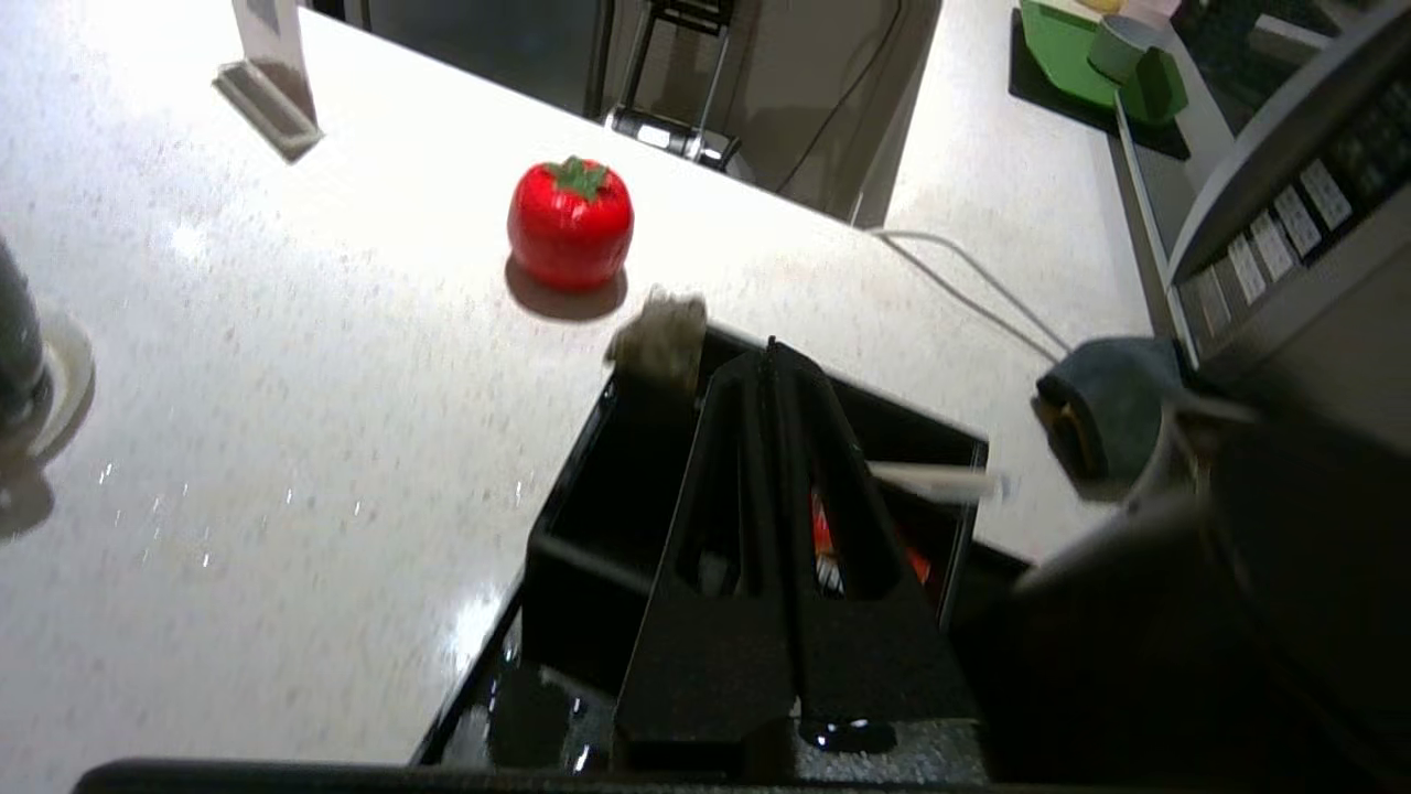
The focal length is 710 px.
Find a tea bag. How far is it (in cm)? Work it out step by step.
Location: (659, 335)
Endpoints: (629, 322), (701, 349)
Span in the image = √((701 - 629)² + (349 - 322)²) = 77 px
Actual span ≈ 3.3 cm
Depth = focal length × actual span / span in the image = 710 × 3.3 / 77 = 30.4 cm
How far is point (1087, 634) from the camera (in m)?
0.218
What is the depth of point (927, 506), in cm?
29.5
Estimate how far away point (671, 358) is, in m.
0.299
